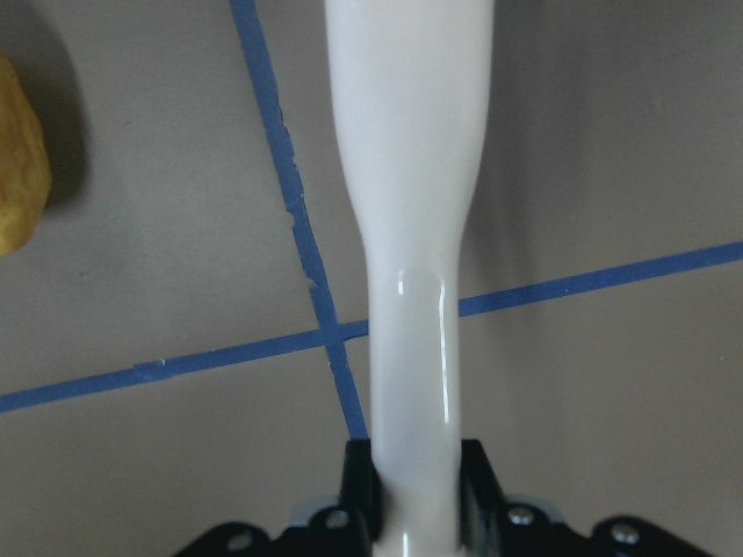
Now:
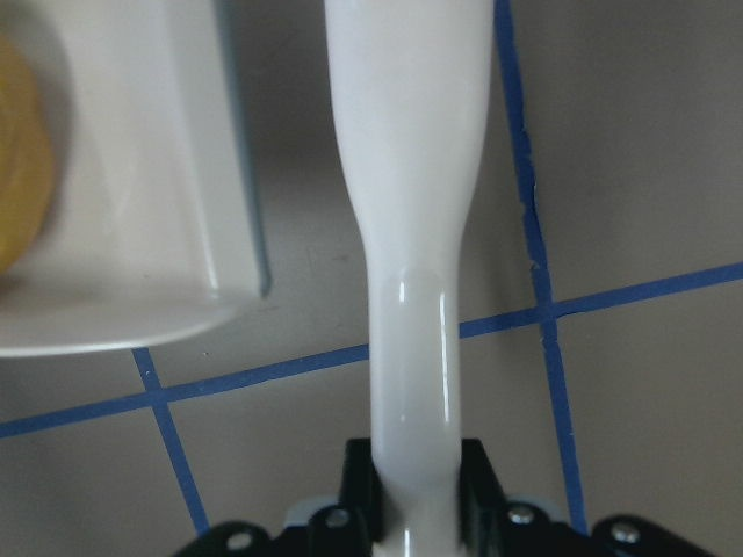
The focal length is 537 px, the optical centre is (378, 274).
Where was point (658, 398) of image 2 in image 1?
[465, 423]
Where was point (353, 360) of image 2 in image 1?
[113, 387]
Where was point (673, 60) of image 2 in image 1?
hidden
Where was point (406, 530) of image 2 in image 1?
moved
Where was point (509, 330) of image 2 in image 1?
[290, 354]
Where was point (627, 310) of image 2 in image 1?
hidden
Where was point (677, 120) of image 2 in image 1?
hidden
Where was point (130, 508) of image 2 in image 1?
out of view
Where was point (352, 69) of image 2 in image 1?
moved
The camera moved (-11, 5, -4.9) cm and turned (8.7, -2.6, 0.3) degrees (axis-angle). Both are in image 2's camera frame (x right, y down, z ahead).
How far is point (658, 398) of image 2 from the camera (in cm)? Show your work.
In image 1: (465, 423)
Lens distortion: small
Corrected for the turn = (465, 423) rotated by (-8.7, 2.6, -0.3) degrees = (497, 517)
Parallax in x = 497 - 658 = -161 px
Pixels from centre = 497 - 378 = 119 px
Depth = (focal length · move right - pixels from centre · move ahead) / parallax = (537 · (-11) - 119 · (-4.9)) / (-161) = (-5907 - (-583.1)) / (-161) = -5323.9 / (-161) = 33.1 cm
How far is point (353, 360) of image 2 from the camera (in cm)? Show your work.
In image 1: (113, 387)
Lens distortion: small
Corrected for the turn = (113, 387) rotated by (-8.7, 2.6, -0.3) degrees = (132, 474)
Parallax in x = 132 - 353 = -221 px
Pixels from centre = 132 - 378 = -246 px
Depth = (focal length · move right - pixels from centre · move ahead) / parallax = (537 · (-11) - (-246) · (-4.9)) / (-221) = (-5907 - 1205.4) / (-221) = -7112.4 / (-221) = 32.2 cm
